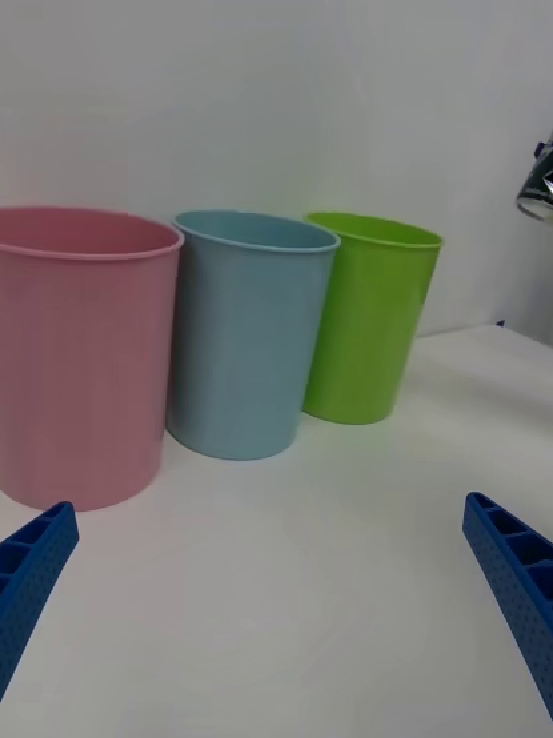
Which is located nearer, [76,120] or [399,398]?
[76,120]

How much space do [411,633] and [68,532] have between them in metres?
0.302

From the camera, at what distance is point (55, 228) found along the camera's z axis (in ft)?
1.551

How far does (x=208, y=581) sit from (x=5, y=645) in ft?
0.979

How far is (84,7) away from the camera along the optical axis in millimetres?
438

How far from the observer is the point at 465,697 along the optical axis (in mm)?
332

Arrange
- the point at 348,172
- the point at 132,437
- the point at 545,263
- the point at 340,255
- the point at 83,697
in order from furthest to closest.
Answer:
1. the point at 545,263
2. the point at 348,172
3. the point at 340,255
4. the point at 132,437
5. the point at 83,697

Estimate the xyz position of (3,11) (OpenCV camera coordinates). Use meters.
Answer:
(-0.217, -0.285, 0.410)

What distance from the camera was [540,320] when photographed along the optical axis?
121.2cm

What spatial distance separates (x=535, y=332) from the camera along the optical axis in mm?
1212

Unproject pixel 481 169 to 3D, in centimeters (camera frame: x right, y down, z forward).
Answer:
(33.5, -32.6, 84.9)

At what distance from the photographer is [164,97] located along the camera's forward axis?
1.667 ft

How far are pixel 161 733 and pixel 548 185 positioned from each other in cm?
49.8

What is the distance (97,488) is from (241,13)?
0.474 m

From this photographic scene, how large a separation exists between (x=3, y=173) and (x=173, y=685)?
433 millimetres

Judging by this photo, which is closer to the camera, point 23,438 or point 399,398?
point 23,438

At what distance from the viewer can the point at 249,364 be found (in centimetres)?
48.9

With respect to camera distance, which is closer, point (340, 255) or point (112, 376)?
point (112, 376)

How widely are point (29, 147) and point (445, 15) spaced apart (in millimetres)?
551

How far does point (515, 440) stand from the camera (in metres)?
0.628

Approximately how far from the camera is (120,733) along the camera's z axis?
0.960 ft

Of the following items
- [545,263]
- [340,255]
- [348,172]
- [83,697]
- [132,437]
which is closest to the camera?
[83,697]

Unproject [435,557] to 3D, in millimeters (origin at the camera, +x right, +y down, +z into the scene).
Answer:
(132, 158, 437)
